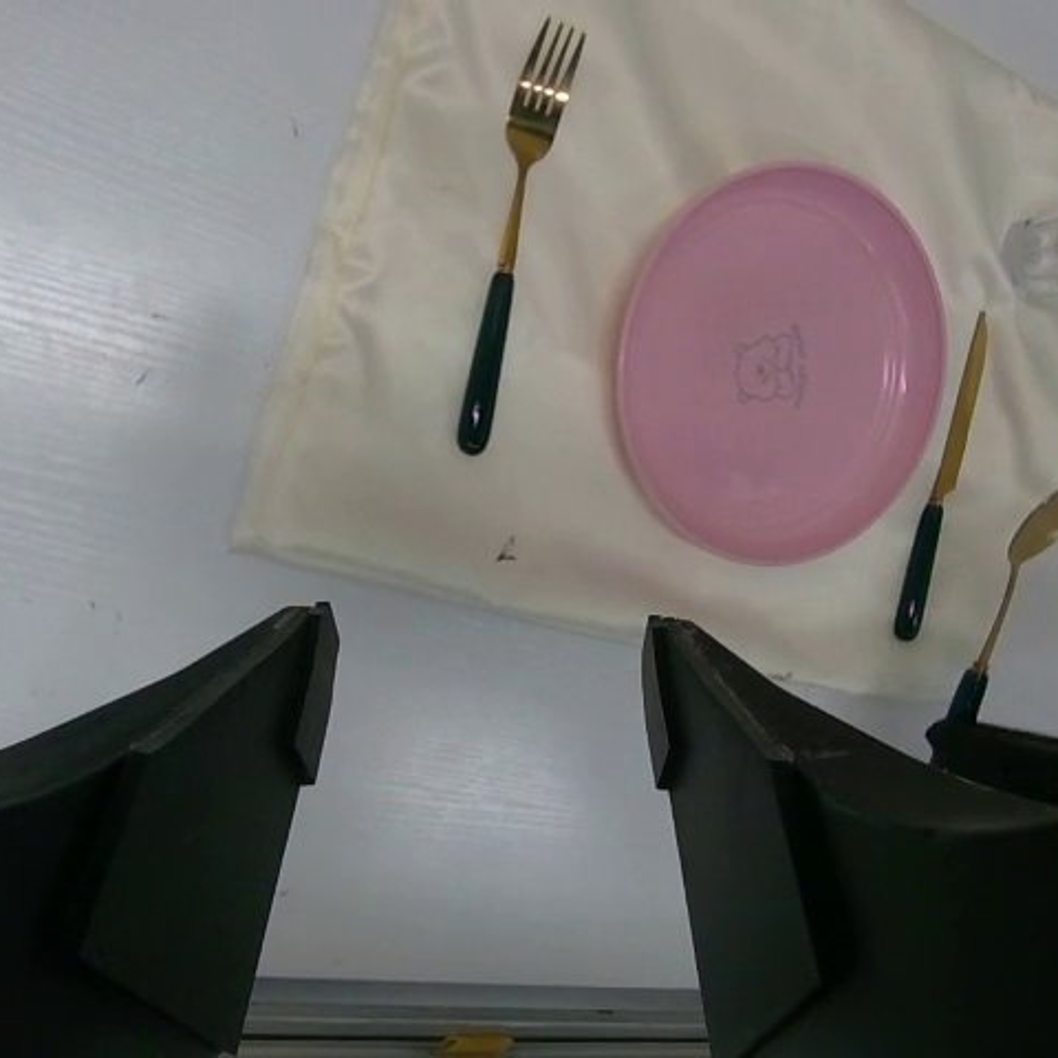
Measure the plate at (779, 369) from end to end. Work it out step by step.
Physical size ≈ 20.1 cm
Edge pixels: (781, 166), (781, 563)
Size in pixels = 563 − 166 = 397 px
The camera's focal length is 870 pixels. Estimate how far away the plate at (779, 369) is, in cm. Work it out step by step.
Distance from the camera = focal length × physical size ÷ size in pixels = 870 × 20.1 ÷ 397 = 44.0 cm
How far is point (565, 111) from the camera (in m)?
0.392
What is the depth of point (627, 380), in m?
0.422
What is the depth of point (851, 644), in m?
0.501
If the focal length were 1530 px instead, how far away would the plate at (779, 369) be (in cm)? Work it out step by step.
Distance from the camera = focal length × physical size ÷ size in pixels = 1530 × 20.1 ÷ 397 = 77.5 cm
